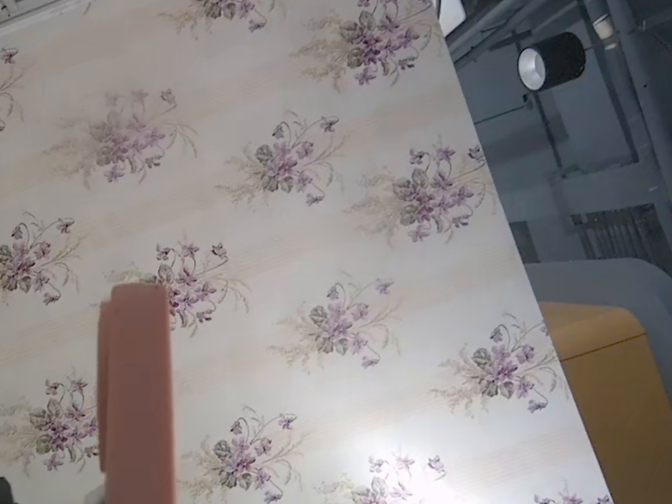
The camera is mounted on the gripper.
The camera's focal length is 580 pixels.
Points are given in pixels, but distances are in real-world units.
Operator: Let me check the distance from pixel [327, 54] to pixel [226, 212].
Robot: 10 in
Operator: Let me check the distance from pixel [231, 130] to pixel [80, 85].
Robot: 9 in
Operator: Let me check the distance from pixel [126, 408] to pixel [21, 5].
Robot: 31 in
